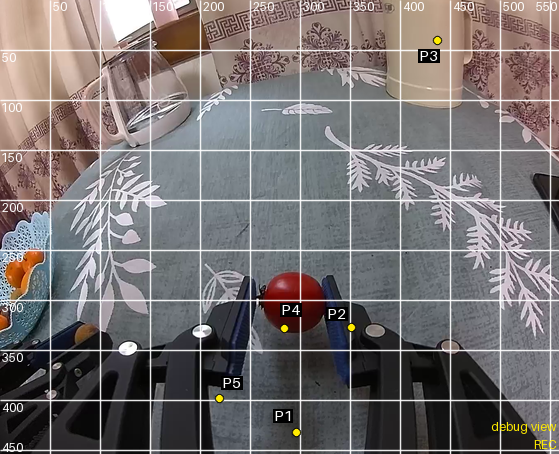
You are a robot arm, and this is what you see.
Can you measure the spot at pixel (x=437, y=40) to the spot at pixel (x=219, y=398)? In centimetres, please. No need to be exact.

About 42 centimeters

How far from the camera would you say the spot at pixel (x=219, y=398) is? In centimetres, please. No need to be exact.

About 11 centimeters

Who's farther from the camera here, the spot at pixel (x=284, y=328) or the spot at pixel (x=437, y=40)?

The spot at pixel (x=437, y=40)

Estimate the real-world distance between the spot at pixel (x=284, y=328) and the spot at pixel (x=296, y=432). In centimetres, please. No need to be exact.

About 6 centimeters

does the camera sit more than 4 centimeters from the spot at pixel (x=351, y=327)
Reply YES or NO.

YES

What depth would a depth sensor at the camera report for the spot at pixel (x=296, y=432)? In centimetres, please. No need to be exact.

About 9 centimeters

